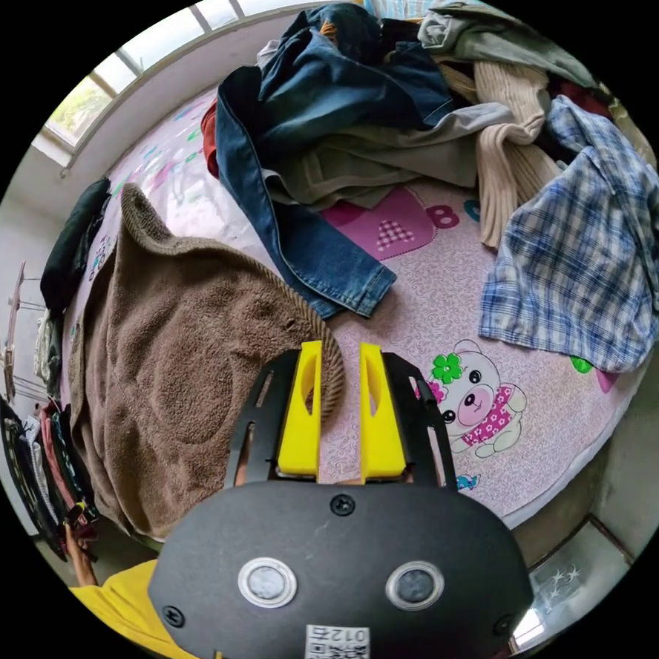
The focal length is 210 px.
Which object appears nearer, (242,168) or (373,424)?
(373,424)

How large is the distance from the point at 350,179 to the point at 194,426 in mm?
341

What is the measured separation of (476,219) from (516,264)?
0.261ft

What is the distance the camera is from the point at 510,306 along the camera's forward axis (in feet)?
0.55

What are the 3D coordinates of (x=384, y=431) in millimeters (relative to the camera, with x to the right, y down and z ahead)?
(19, 36, 67)

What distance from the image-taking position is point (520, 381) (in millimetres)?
164

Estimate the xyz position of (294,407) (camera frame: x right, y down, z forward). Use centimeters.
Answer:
(-1.4, 3.0, 7.7)

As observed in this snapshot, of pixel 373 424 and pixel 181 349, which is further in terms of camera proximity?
pixel 181 349

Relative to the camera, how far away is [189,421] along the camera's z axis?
0.648ft

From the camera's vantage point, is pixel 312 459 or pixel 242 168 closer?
pixel 312 459

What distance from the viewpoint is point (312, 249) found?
8.32 inches

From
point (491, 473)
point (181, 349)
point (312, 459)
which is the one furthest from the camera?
point (181, 349)

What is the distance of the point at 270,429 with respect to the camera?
0.222ft

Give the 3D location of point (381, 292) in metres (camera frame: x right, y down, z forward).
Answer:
(0.046, -0.034, 0.181)

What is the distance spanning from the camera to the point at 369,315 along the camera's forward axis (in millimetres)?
183

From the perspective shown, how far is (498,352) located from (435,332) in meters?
0.08

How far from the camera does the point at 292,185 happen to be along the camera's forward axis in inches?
9.15

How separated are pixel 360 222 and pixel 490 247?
0.530ft

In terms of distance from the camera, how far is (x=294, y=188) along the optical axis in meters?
0.23

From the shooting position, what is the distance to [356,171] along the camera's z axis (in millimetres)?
215

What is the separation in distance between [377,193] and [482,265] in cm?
15.2

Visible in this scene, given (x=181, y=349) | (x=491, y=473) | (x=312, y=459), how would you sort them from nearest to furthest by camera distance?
(x=312, y=459)
(x=491, y=473)
(x=181, y=349)

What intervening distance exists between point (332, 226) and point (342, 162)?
9.9cm
